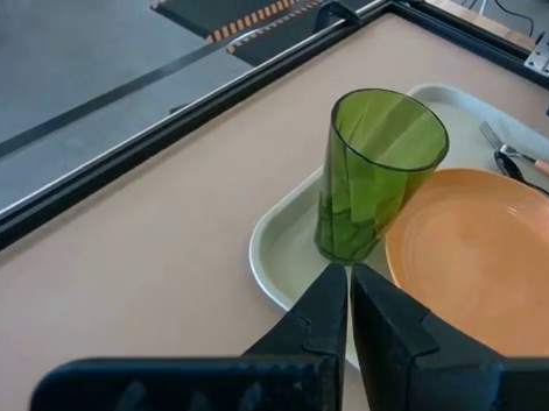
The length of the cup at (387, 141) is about 0.14 m.
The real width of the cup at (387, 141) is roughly 0.08 m.
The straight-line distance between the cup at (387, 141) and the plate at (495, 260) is 0.21 m.
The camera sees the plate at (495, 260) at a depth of 0.43 m.
